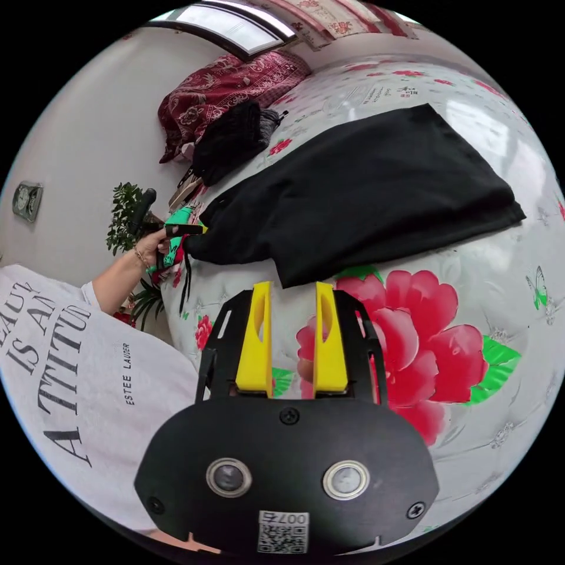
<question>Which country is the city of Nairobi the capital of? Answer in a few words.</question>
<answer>Kenya</answer>
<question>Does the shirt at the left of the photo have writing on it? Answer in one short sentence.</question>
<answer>Yes, the shirt has dark lettering on it.</answer>
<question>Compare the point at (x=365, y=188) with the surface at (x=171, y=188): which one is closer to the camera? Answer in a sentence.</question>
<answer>Depth-wise, of the point at (x=365, y=188) and the surface at (x=171, y=188), the nearer is the point at (x=365, y=188).</answer>
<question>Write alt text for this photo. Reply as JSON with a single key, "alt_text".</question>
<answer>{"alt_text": "Fisheye view from above a gripper with yellow fingers, facing a black garment laid out on a floral covering, with a person in a white printed shirt at the left."}</answer>
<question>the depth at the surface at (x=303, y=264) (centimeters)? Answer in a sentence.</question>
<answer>In this image, the depth of the surface at (x=303, y=264) is roughly 25.0 centimeters.</answer>
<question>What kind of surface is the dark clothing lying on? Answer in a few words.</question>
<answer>A pale, flower-patterned cover</answer>
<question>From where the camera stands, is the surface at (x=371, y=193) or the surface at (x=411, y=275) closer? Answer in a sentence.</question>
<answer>Measured from the camera, the closer of the surface at (x=371, y=193) and the surface at (x=411, y=275) is the surface at (x=411, y=275).</answer>
